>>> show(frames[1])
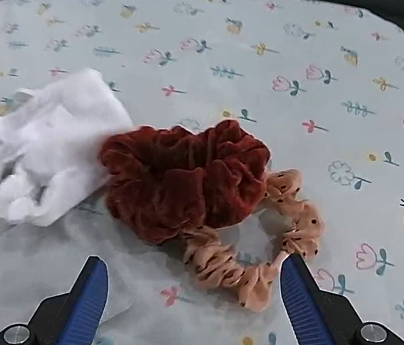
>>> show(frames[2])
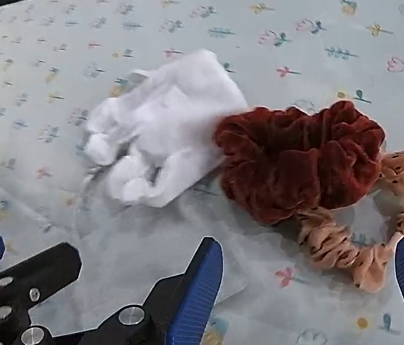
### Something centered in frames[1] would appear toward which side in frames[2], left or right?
right

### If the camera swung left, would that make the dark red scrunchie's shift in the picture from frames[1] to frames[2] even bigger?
yes

